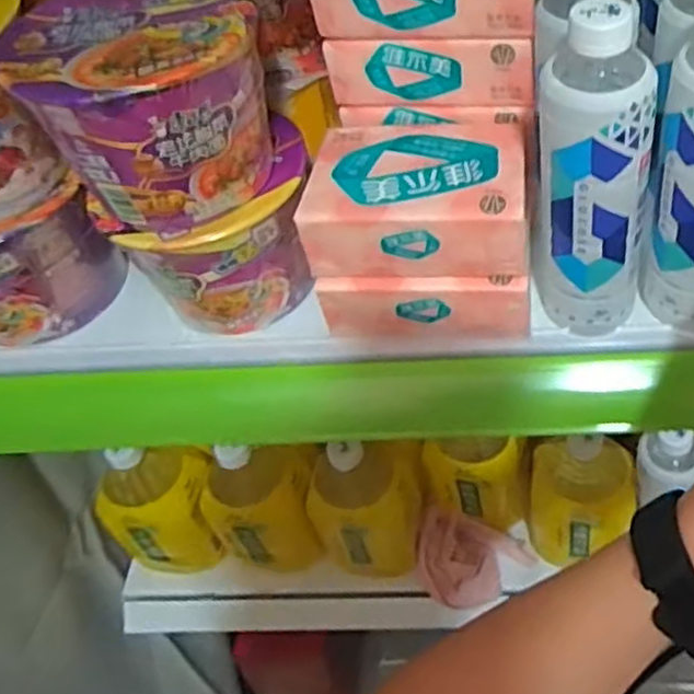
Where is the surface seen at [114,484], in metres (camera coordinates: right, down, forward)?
(-0.210, 0.118, 0.781)

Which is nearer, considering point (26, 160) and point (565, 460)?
point (26, 160)

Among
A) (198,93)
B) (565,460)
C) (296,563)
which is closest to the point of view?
(198,93)

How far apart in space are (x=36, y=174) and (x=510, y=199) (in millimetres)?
288

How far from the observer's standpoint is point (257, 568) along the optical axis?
0.833m

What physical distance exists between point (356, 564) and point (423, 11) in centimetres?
56.1

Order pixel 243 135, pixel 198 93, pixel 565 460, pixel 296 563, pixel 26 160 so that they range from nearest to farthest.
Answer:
1. pixel 198 93
2. pixel 243 135
3. pixel 26 160
4. pixel 565 460
5. pixel 296 563

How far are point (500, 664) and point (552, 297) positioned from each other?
20.6cm

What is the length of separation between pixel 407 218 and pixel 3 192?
0.238 metres

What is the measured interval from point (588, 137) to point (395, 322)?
188 millimetres

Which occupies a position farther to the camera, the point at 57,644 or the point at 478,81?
the point at 57,644

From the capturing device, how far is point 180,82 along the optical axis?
36.3 centimetres

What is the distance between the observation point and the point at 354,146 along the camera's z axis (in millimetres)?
468

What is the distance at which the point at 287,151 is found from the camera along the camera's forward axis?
1.562 feet

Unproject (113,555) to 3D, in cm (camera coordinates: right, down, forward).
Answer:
(-24.4, 21.3, 92.5)

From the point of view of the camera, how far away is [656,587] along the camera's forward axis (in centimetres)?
31.5

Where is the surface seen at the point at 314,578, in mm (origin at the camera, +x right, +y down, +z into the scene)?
(-25, 222, 827)

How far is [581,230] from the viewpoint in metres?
0.393

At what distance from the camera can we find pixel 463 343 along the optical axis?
48.9 centimetres

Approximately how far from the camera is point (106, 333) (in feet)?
1.863

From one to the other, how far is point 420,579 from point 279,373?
14.09 inches

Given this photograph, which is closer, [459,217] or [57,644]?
[459,217]

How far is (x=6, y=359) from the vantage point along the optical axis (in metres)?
0.551
